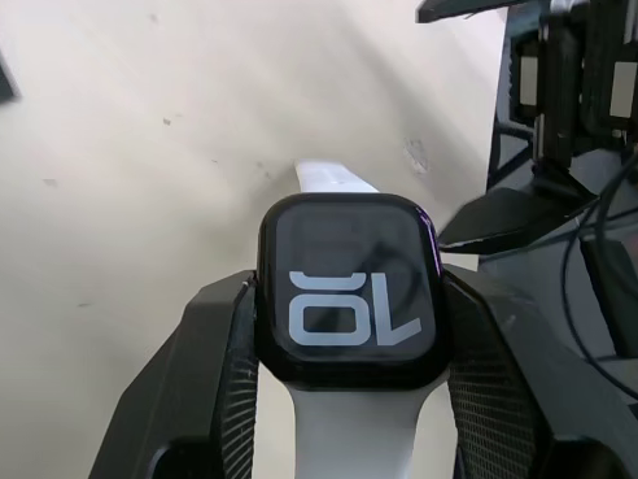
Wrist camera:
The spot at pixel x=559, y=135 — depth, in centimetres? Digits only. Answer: 19.3
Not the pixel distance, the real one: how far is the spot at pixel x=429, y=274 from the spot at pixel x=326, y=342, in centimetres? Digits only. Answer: 2.2
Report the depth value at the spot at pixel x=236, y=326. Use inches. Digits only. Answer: 3.2
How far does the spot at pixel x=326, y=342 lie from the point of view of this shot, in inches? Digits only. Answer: 3.3
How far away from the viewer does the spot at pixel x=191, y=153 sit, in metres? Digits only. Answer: 0.174
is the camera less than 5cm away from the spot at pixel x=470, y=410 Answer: no
